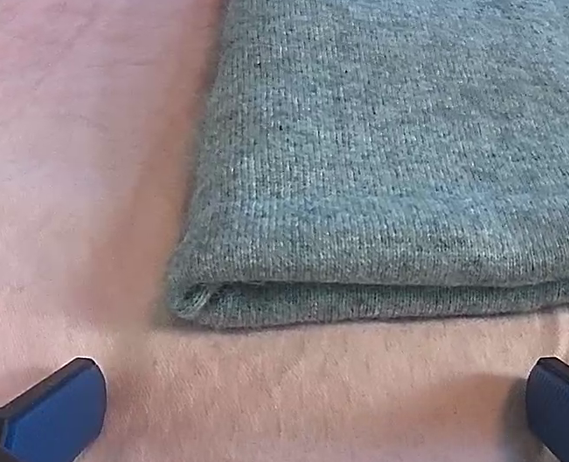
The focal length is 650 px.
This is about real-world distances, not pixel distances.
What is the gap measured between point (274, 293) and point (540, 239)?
2.45 inches

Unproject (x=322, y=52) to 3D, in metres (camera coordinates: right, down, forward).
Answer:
(0.011, -0.053, 0.189)

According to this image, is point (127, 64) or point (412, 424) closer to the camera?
point (412, 424)

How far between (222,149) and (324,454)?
0.081m

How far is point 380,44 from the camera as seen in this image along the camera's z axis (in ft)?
0.628

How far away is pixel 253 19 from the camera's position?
0.204 metres

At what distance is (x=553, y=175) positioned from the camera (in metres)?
0.158

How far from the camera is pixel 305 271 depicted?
141 millimetres

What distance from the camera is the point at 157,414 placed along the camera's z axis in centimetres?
13.7

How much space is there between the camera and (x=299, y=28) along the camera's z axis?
197 mm

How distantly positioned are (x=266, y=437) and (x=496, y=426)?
0.048 m

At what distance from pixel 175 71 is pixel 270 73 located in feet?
0.286

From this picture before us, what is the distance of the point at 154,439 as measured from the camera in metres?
0.133

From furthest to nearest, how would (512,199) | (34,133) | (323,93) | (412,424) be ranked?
(34,133) → (323,93) → (512,199) → (412,424)

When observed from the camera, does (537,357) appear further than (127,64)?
No

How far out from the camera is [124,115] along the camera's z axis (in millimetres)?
232

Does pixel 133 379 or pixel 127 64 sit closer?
pixel 133 379

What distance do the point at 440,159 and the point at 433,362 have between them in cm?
5.4

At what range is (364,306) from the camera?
14.7 centimetres

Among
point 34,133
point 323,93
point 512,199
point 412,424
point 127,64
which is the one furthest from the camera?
point 127,64

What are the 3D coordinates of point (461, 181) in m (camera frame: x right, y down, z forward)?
(0.044, -0.012, 0.159)

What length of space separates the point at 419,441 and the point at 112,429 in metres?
0.065

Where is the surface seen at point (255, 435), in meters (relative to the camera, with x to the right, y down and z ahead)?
(-0.006, 0.043, 0.132)
